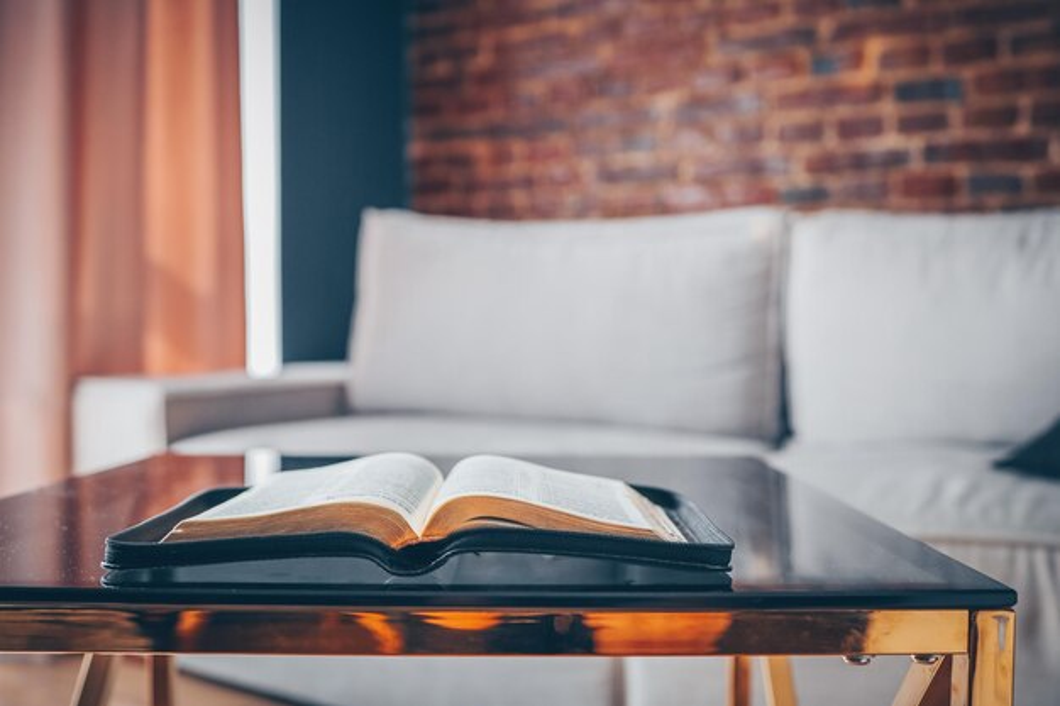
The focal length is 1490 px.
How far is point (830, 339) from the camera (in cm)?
239.1
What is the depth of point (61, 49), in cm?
238.7
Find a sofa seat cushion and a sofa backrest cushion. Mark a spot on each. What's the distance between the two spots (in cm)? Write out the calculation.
Sofa seat cushion: at (469, 439), depth: about 223.9 cm
Sofa backrest cushion: at (573, 317), depth: about 251.7 cm
Difference across the image: about 25.0 cm
Depth difference = 251.7 - 223.9 = 27.8 cm
Total distance = sqrt(difference across the image^2 + depth difference^2) = sqrt(25.0^2 + 27.8^2) = 37.4 cm
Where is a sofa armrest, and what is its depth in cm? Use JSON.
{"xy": [192, 407], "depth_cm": 228.7}
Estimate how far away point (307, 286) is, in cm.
320.3
